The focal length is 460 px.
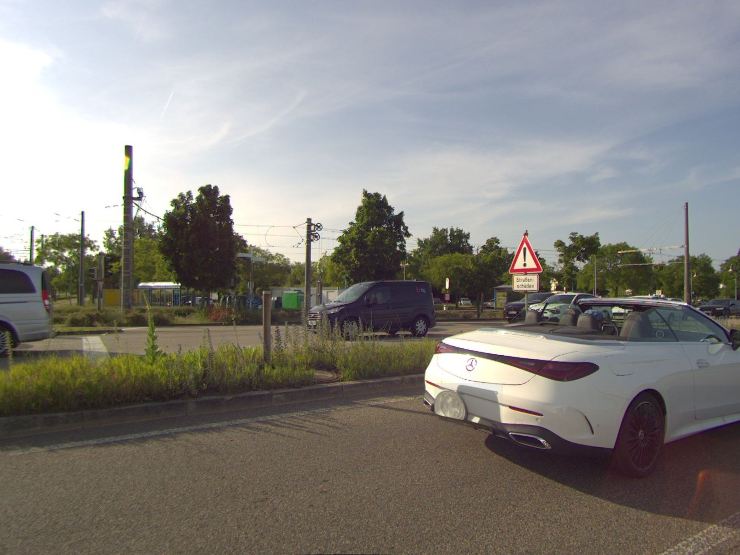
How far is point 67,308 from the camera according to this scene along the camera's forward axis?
9753 millimetres

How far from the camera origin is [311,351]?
695 cm

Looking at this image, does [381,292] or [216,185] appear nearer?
[381,292]

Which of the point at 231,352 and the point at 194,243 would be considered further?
the point at 194,243

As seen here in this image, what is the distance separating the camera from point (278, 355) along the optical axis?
20.7ft

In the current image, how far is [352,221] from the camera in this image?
104ft

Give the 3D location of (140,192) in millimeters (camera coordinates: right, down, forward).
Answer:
(-14431, -5127, 27965)

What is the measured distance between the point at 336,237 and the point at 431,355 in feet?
80.4

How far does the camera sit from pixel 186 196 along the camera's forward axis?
27.2 meters

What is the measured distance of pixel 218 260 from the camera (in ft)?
91.8

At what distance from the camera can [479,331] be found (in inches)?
144

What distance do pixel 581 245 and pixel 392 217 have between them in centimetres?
1732

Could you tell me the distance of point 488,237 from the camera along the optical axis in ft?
125

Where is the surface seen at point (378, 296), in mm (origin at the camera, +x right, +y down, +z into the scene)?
(232, 568, 14029)

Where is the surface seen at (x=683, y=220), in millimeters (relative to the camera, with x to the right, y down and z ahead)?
(34974, -6085, 52730)

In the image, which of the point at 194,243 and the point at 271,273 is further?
the point at 271,273

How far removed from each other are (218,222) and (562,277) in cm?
2710

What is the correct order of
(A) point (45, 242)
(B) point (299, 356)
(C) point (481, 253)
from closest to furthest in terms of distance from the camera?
(B) point (299, 356), (C) point (481, 253), (A) point (45, 242)

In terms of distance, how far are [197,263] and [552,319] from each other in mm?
25209

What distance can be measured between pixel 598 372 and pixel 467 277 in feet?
95.6

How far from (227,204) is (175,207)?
3577 millimetres

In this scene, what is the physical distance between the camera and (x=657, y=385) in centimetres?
391

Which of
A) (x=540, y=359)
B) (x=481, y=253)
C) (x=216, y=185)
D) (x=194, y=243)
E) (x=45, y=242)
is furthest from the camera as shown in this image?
(x=45, y=242)
